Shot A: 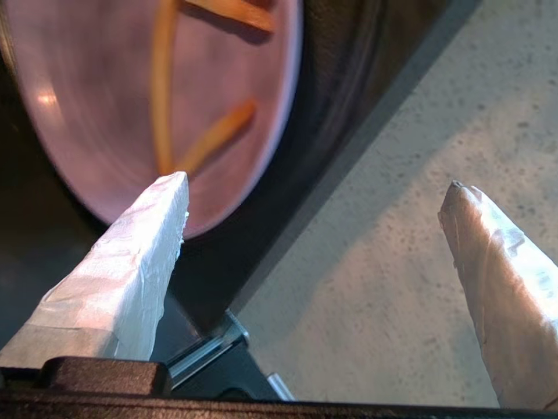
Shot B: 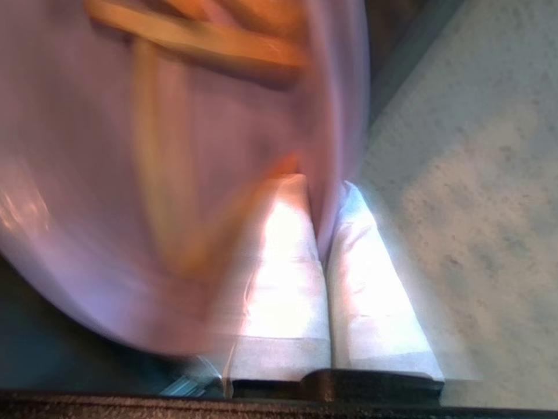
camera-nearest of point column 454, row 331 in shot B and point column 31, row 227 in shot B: Point column 454, row 331 in shot B.
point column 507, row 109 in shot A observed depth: 157 millimeters.
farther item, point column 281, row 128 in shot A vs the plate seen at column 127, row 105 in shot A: The plate seen at column 127, row 105 in shot A.
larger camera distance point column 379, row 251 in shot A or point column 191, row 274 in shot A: Point column 191, row 274 in shot A.
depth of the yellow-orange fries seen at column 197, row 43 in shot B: 143 millimeters.
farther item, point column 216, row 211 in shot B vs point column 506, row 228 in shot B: Point column 216, row 211 in shot B.
